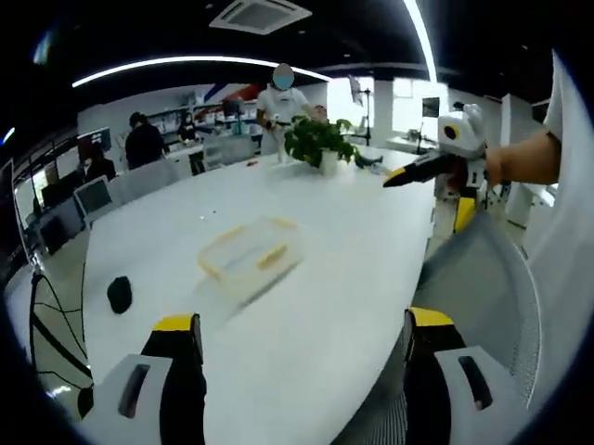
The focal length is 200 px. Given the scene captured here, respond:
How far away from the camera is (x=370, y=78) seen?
4282 mm

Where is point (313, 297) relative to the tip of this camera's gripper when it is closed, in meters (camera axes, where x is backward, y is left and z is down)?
(-0.184, -0.021, 0.071)

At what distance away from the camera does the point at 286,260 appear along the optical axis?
1.243 feet

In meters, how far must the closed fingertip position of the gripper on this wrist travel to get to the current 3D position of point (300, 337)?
0.161

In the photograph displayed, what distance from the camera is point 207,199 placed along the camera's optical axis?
0.689 metres

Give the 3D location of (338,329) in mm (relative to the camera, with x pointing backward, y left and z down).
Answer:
(-252, -53, 153)

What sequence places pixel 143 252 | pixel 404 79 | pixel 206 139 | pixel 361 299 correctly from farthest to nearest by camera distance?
pixel 404 79 → pixel 206 139 → pixel 143 252 → pixel 361 299

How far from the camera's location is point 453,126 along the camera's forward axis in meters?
0.195

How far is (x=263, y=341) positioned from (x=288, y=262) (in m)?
0.170

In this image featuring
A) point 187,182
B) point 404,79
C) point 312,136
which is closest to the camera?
point 312,136

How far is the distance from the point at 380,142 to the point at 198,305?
18.964 feet

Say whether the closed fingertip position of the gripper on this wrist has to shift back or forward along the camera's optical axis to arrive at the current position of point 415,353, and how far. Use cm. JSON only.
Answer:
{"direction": "back", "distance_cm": 6.5}

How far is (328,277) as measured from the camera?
34.8cm

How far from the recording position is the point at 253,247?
0.421m

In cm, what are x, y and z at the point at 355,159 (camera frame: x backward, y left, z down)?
(-103.0, -29.6, -35.3)

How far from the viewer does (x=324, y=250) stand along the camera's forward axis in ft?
1.374

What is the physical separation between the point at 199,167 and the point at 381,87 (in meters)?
5.113

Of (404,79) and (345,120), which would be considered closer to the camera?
(345,120)

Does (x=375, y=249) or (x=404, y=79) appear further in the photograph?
(x=404, y=79)

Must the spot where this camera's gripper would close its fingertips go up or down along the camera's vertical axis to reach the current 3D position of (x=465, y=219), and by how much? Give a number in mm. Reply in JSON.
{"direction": "up", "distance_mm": 55}

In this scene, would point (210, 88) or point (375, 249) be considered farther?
point (210, 88)

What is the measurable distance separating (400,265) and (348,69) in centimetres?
630.0

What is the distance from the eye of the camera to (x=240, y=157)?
8.892 feet

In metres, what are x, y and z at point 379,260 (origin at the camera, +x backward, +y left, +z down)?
(-0.384, -0.161, 0.076)

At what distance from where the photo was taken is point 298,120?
90.4cm

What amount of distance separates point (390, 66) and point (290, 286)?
18.628 ft

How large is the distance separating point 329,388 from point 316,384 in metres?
0.016
